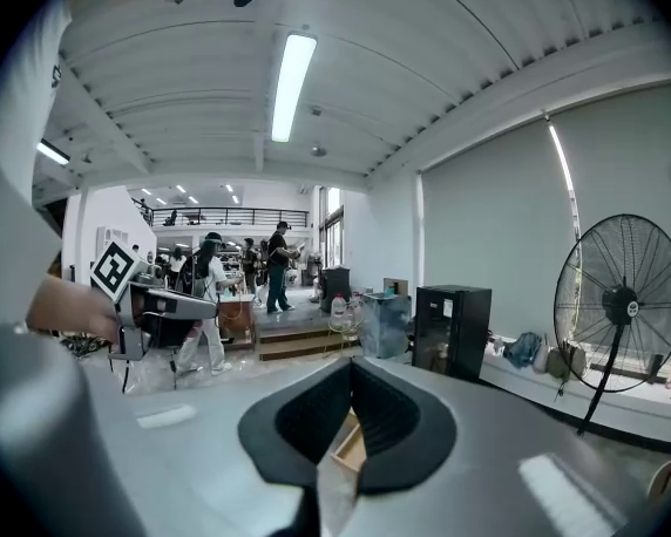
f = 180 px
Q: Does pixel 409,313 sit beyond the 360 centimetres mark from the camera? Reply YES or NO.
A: NO
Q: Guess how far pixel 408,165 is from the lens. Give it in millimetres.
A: 2222 millimetres
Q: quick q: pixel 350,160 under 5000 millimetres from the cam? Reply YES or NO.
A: YES
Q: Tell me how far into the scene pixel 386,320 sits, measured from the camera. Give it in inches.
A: 82.3 inches
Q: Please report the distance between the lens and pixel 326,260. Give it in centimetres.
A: 585.1 centimetres
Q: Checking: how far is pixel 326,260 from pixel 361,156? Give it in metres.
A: 3.739 metres
